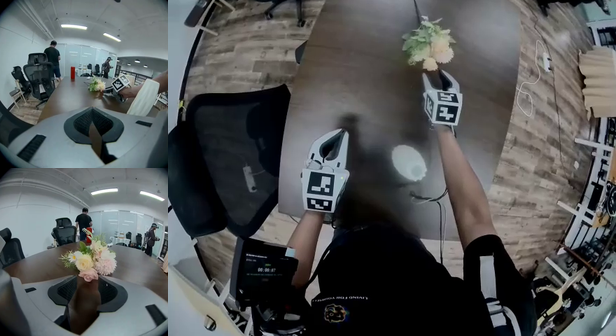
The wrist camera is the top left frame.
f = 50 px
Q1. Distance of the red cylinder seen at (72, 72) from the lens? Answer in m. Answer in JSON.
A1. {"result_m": 0.74}

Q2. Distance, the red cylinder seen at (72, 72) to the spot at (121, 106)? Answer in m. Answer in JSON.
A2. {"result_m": 0.71}

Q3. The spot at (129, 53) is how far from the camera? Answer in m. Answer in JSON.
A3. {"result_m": 2.34}

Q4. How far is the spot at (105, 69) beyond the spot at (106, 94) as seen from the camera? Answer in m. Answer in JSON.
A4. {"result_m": 1.77}

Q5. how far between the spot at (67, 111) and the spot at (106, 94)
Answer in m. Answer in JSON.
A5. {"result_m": 0.32}

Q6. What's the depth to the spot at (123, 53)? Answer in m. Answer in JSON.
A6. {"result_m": 2.87}

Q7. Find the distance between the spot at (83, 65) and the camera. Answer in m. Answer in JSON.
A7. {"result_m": 2.56}

